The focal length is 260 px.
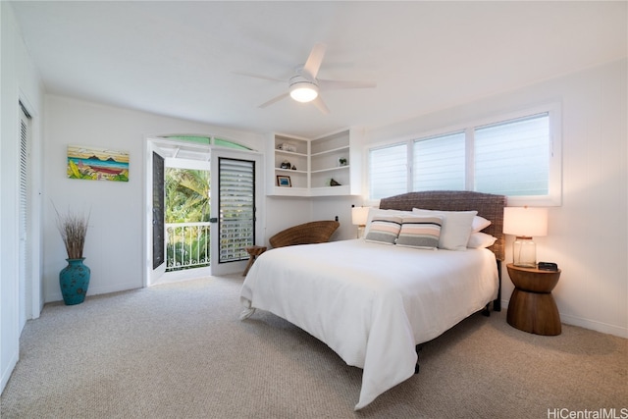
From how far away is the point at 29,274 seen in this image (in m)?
2.65

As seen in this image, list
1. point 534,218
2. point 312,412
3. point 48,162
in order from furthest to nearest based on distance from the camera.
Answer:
point 48,162
point 534,218
point 312,412

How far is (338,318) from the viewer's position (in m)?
1.72

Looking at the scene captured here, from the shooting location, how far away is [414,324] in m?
1.66

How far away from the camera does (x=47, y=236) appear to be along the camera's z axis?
10.3ft

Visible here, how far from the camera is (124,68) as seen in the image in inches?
98.6

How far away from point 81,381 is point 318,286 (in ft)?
5.38

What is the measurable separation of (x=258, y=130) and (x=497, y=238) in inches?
152

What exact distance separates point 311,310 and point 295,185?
139 inches

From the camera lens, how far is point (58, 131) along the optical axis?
3.21 m

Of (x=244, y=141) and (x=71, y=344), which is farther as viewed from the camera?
(x=244, y=141)

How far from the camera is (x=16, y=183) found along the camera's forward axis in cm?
189

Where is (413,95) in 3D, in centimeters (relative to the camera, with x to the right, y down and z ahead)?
(119, -136, 316)

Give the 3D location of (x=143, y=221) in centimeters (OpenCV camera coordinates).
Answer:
(-242, 17, 376)

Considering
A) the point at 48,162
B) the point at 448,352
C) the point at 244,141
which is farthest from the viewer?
the point at 244,141

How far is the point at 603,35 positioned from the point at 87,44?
4079 mm

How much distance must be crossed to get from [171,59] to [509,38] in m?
2.81

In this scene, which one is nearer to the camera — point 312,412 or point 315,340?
point 312,412

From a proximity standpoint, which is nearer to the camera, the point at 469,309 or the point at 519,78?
the point at 469,309

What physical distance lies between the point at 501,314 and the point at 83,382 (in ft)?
11.9

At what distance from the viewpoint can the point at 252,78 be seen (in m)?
2.71

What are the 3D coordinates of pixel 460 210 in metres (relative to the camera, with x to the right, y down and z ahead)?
(1.78, 0.01, 3.21)

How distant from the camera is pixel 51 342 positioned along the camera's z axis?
218cm
